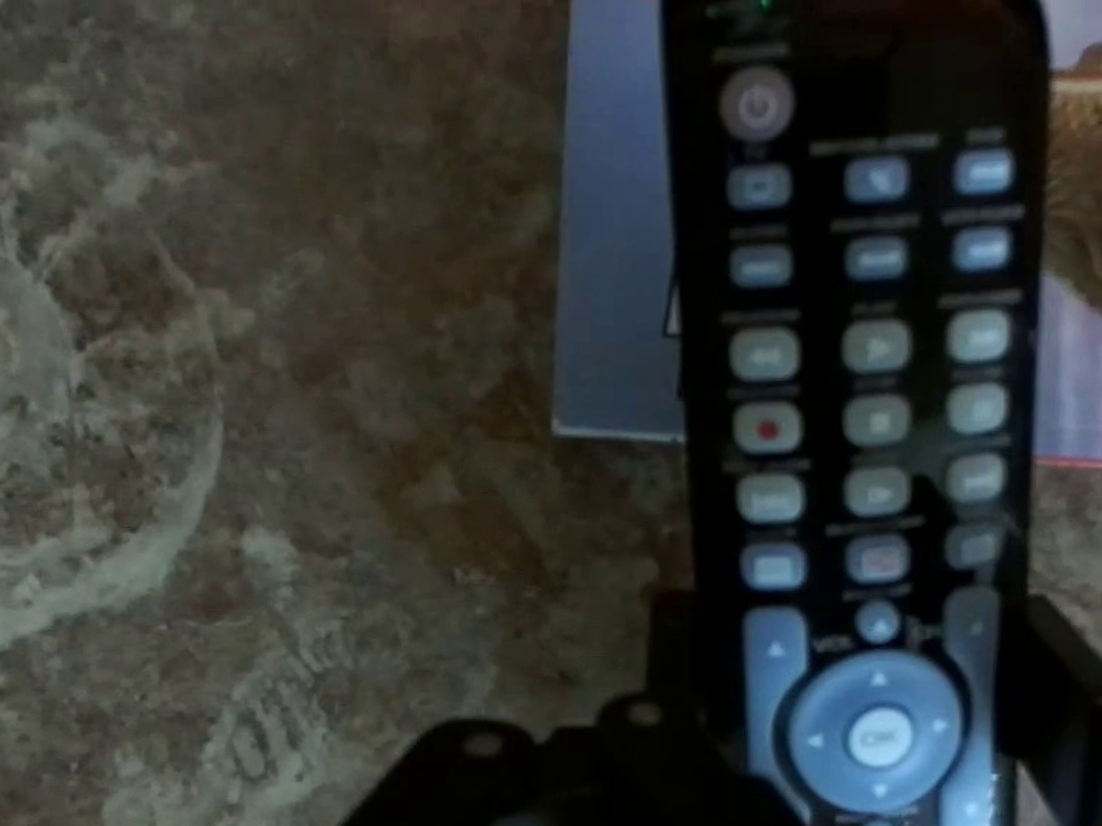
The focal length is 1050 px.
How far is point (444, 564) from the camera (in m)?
0.187
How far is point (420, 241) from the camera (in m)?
0.175
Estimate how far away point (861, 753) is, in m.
0.148
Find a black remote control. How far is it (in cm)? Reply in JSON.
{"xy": [852, 104], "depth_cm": 12.3}
